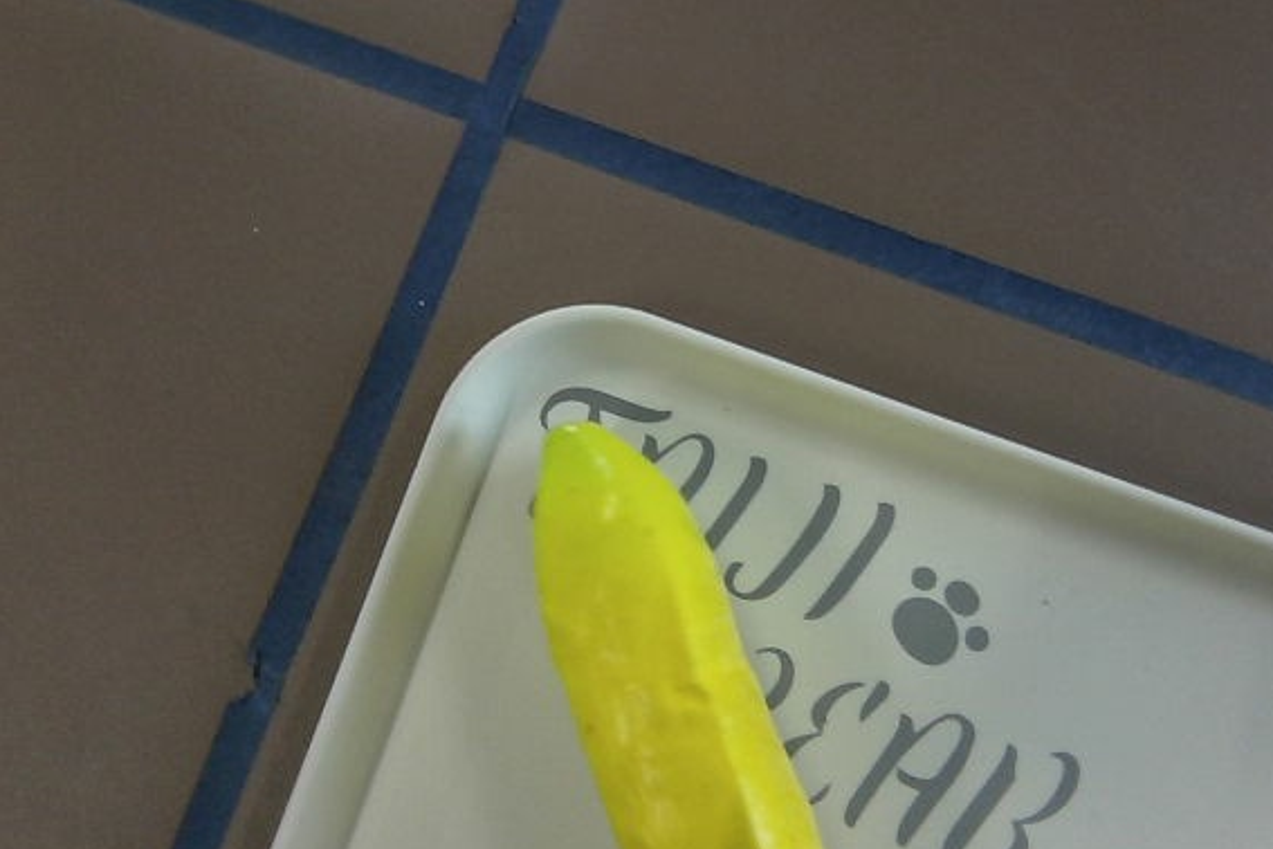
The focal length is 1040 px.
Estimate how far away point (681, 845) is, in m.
0.182
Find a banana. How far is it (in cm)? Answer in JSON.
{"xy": [710, 818], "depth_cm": 18.2}
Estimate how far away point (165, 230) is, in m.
0.238
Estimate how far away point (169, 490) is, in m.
0.230
